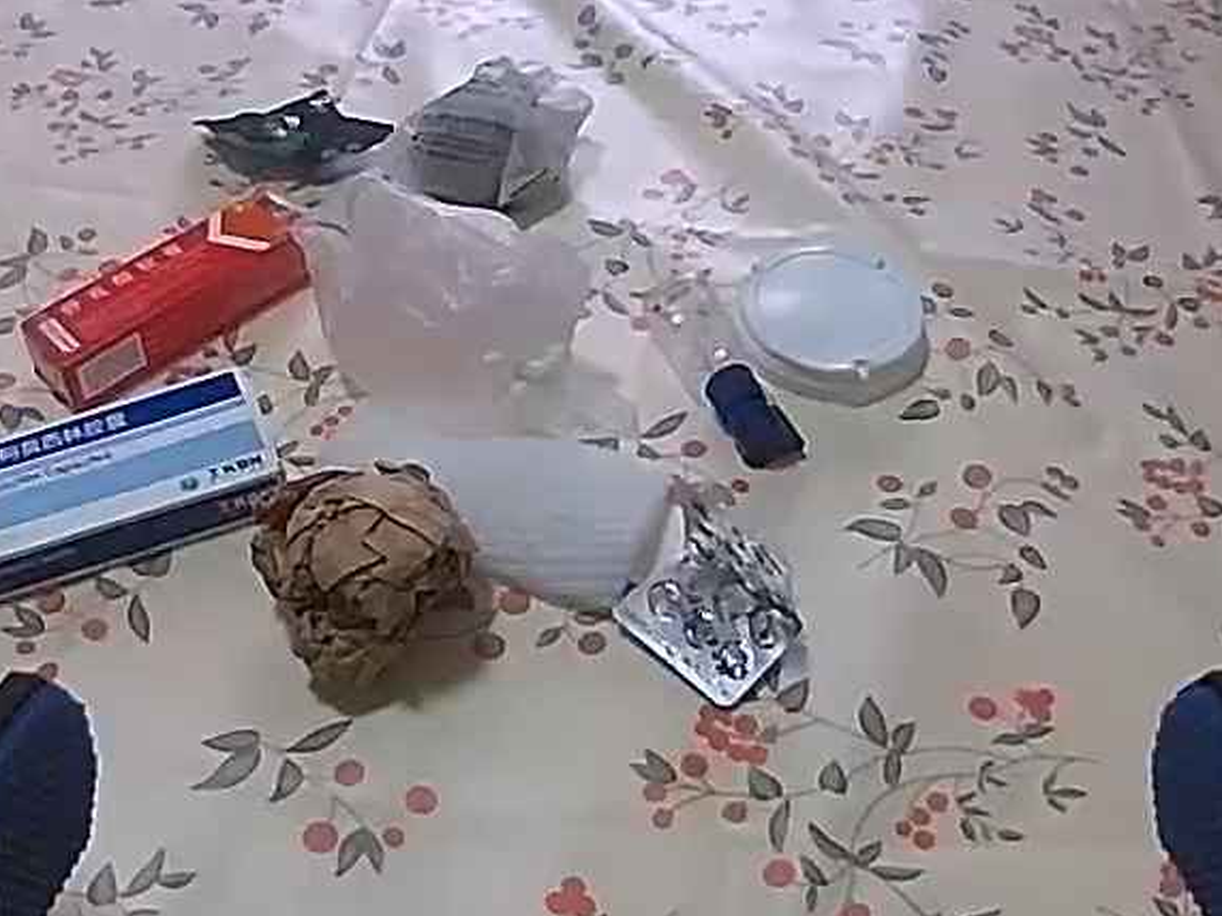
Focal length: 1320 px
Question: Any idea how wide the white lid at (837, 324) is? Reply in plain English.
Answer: The white lid at (837, 324): about 3.2 inches.

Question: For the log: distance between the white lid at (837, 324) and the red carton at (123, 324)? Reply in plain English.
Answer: Roughly 12.1 inches.

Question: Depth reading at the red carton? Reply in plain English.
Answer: Approximately 21.3 inches.

